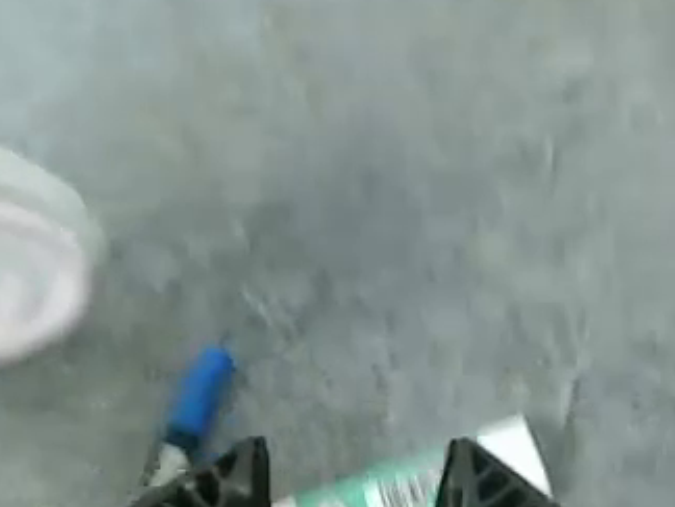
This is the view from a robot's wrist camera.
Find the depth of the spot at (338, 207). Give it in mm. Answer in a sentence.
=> Its depth is about 279 millimetres.
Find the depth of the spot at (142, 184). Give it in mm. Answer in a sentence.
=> Its depth is about 302 millimetres.
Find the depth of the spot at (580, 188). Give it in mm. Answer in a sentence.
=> Its depth is about 262 millimetres.
